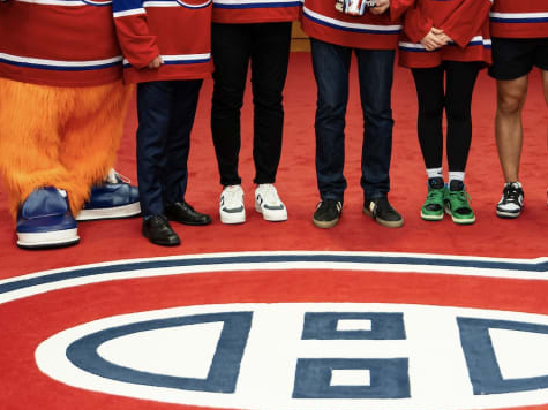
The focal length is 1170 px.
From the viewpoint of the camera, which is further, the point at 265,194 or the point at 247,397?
the point at 265,194

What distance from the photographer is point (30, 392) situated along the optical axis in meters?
2.82

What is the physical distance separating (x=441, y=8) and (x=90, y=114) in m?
1.24

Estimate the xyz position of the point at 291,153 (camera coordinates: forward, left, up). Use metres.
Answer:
(5.45, -0.08, 0.24)

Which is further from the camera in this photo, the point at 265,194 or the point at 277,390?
the point at 265,194

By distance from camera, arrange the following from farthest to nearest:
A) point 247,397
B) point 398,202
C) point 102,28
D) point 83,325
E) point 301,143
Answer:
point 301,143 > point 398,202 > point 102,28 > point 83,325 > point 247,397

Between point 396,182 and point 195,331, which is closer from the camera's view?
point 195,331

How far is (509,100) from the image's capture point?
13.6ft

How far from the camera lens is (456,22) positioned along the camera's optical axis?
154 inches

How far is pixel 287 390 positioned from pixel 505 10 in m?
1.82

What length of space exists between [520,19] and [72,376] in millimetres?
2021

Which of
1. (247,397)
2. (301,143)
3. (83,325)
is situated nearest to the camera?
(247,397)

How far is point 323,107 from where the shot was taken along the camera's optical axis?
4.06m

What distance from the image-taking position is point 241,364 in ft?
9.68

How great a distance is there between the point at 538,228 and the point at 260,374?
1592mm

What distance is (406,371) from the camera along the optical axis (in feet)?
9.46

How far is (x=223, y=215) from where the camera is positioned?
13.8 ft

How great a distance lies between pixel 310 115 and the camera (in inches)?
255

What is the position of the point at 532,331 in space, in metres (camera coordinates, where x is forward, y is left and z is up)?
(3.12, -0.69, -0.34)

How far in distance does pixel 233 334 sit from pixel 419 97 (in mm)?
1307

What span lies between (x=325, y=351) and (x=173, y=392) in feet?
1.42

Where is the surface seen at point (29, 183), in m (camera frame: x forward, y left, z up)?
(3.90, 0.80, 0.07)

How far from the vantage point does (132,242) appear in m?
4.02
